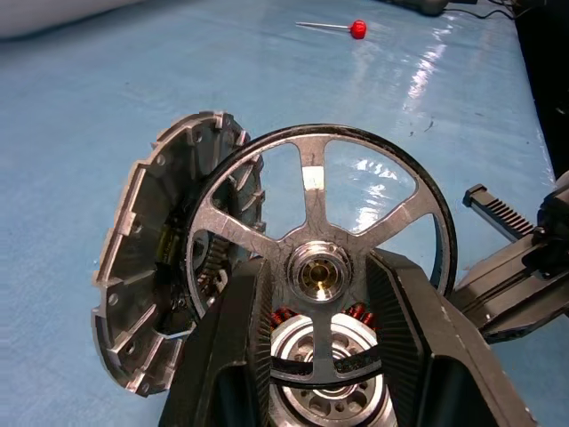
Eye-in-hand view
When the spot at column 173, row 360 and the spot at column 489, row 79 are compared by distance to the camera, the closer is the spot at column 173, row 360.
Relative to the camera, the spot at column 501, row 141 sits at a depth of 355 mm.
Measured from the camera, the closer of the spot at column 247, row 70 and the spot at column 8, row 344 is the spot at column 8, row 344.
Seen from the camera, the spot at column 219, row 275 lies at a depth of 119 mm.
